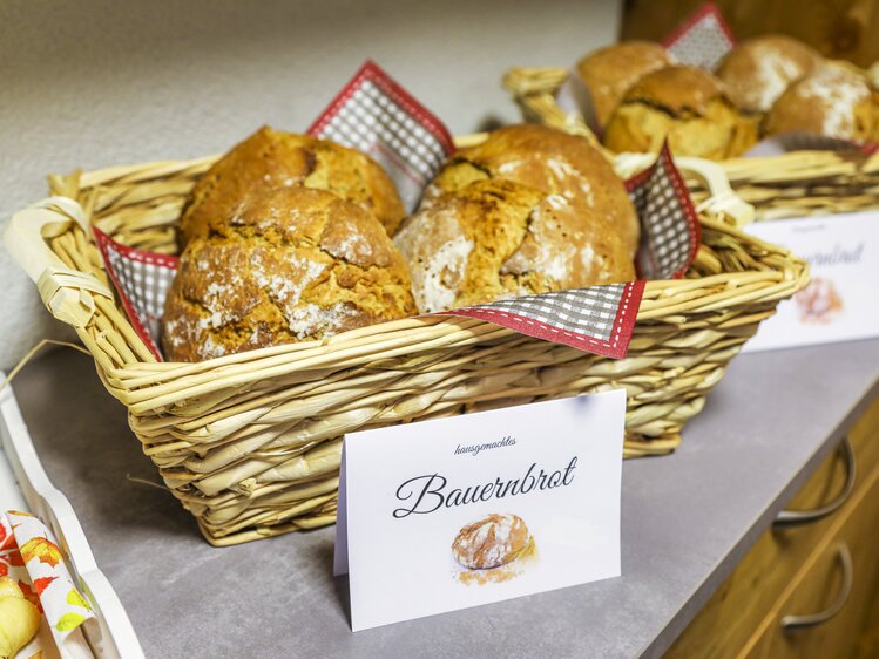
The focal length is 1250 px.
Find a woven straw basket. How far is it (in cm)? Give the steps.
Position in the image: (376, 369)
Opposite edges: (94, 358), (804, 282)
Size in the image = sqrt((804 - 94)^2 + (358 - 282)^2) = 714 px
True size ≈ 36.5 cm
Distance = focal length * true size / size in the image = 1250 * 36.5 / 714 = 63.9 cm
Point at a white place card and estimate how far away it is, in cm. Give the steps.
Position in the image: (480, 507)
Opposite edges: (337, 554), (621, 462)
Size in the image = sqrt((621 - 337)^2 + (554 - 462)^2) = 299 px
True size ≈ 15.0 cm
Distance = focal length * true size / size in the image = 1250 * 15.0 / 299 = 62.7 cm
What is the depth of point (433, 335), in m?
0.61
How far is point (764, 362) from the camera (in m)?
0.88
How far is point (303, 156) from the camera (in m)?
0.76
